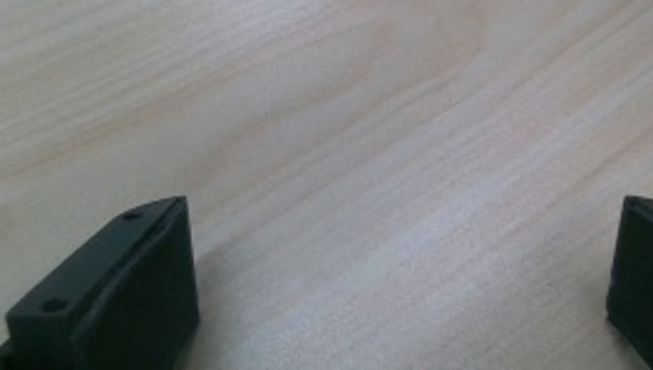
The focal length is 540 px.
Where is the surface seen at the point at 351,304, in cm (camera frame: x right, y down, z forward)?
(0.5, 2.3, 10.4)

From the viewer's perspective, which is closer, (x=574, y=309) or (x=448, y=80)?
(x=574, y=309)

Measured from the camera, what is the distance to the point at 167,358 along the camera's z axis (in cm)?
8.0

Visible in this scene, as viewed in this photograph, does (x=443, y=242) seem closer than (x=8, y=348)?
No

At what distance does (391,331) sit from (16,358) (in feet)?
0.205

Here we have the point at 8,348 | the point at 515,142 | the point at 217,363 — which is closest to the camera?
the point at 8,348

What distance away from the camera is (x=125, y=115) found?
0.421 ft

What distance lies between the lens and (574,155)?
0.119 metres

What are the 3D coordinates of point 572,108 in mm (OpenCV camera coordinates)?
(58, -18, 125)

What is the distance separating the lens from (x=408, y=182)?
11.7 centimetres

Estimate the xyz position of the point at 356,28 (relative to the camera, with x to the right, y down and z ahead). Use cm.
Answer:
(0.8, -4.0, 13.9)

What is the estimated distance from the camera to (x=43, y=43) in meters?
0.140

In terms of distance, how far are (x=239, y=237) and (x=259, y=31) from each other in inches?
2.27

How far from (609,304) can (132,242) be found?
0.283 feet

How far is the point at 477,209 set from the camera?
4.45 inches

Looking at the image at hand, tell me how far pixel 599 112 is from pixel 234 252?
0.090 metres

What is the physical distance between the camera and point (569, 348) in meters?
0.098

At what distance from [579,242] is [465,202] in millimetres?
25

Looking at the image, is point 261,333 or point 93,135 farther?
point 93,135

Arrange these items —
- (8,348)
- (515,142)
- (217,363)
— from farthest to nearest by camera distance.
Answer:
(515,142), (217,363), (8,348)

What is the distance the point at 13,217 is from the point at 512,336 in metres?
0.105

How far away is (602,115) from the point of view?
0.406 ft

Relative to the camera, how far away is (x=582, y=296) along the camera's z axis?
10.3 cm
